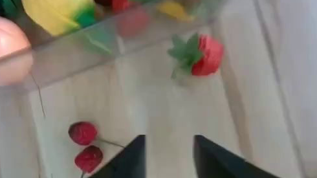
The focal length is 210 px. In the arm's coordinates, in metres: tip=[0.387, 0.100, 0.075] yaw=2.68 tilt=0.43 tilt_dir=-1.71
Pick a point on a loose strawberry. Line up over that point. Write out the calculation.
Loose strawberry: at (200, 55)
Going straight down, the gripper lands at: (179, 132)
Error right in the image ≈ 0.018 m
Error up in the image ≈ 0.063 m
Image right, in the arm's axes = (cos(yaw), sin(yaw)) = (cos(2.68), sin(2.68)) = (-0.895, 0.445)
Image up, in the arm's axes = (-sin(yaw), cos(yaw)) = (-0.445, -0.895)
Move = error right * image right + error up * image up = 0.018 * (-0.895, 0.445) + 0.063 * (-0.445, -0.895) = (-0.044, -0.048) m
New position = tip + move = (0.387, 0.100) + (-0.044, -0.048) = (0.343, 0.052) m
Distance to move = sqrt((-0.044)^2 + (-0.048)^2) = 0.065 m
Already lined up (within 0.02 m)? 0.065 >= 0.02, so no
